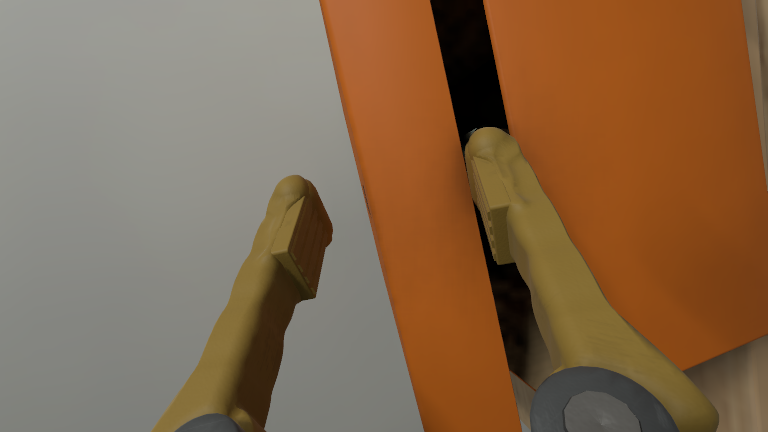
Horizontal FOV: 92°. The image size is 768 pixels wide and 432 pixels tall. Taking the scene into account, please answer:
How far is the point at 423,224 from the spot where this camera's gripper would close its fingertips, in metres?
0.017

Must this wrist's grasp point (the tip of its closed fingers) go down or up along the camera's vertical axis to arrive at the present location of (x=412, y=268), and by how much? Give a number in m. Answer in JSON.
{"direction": "down", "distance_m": 0.028}

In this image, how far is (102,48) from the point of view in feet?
1.608

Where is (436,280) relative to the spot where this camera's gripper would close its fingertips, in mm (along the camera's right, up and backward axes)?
(15, -33, 2)

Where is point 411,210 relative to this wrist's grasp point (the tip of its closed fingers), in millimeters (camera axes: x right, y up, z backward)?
(6, -8, 5)

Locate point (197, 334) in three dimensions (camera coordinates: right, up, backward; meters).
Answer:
(-0.278, -0.176, -0.550)

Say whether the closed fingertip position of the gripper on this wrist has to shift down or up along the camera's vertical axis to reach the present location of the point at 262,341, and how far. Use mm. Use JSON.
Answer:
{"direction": "down", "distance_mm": 40}

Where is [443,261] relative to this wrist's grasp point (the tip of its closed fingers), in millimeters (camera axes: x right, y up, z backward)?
(18, -26, 3)

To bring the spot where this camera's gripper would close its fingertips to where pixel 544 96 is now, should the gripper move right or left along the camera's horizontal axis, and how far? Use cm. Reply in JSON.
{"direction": "right", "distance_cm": 5.4}

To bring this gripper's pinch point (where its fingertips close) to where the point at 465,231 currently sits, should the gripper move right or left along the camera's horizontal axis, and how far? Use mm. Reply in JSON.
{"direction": "right", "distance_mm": 26}

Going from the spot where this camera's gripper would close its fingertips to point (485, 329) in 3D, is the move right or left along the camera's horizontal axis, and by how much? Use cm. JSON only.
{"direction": "right", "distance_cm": 3.4}

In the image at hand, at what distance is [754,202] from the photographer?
15.8 cm

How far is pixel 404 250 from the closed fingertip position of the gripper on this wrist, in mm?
23

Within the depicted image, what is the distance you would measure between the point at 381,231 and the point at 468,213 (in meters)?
0.032

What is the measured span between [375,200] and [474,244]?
0.039 meters

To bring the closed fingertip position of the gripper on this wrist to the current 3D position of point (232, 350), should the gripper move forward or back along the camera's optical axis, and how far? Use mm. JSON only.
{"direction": "back", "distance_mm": 53}

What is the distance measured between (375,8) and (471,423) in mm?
153

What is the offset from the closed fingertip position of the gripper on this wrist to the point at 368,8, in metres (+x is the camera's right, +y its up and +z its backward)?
(-0.009, 0.060, 0.011)

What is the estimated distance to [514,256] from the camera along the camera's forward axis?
9.9 cm

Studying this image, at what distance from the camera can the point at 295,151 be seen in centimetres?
56.0
